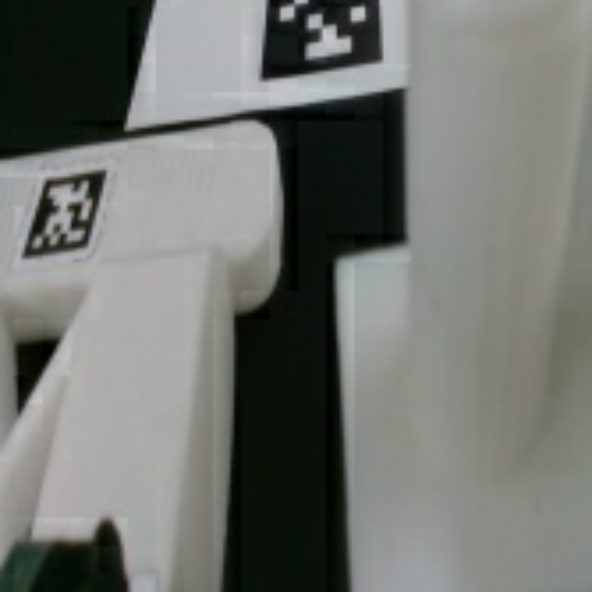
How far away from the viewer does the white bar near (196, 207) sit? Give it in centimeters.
approximately 16.0 centimetres
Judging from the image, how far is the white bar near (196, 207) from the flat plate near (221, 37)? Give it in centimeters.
approximately 8.8 centimetres
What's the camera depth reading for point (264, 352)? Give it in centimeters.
approximately 16.1 centimetres
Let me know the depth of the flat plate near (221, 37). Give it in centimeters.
approximately 23.5 centimetres
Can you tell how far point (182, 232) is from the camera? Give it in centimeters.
approximately 15.6 centimetres
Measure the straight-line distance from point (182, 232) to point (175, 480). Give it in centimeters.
approximately 5.2 centimetres
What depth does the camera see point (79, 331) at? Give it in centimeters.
approximately 13.6 centimetres
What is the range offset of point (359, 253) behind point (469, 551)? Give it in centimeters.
approximately 11.0 centimetres
